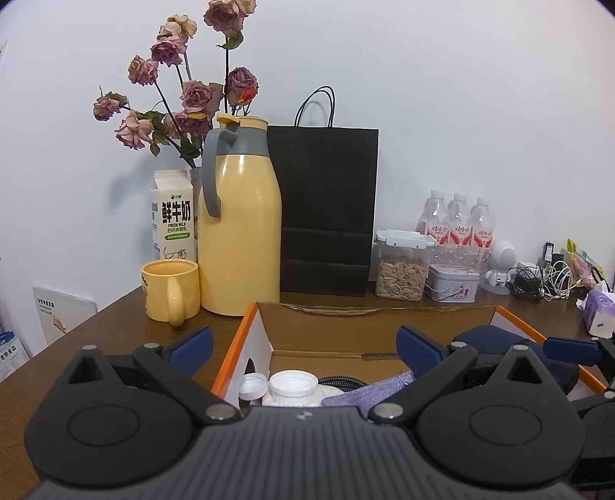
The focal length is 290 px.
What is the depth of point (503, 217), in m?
0.627
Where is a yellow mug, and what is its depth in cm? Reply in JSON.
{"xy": [171, 289], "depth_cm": 36.2}
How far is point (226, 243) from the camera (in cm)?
41.8
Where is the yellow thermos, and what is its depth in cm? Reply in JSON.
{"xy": [240, 231], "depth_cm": 41.9}
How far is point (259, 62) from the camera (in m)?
0.584
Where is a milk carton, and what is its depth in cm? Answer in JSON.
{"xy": [173, 215], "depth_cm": 49.8}
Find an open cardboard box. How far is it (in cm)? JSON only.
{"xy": [377, 327], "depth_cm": 33.5}
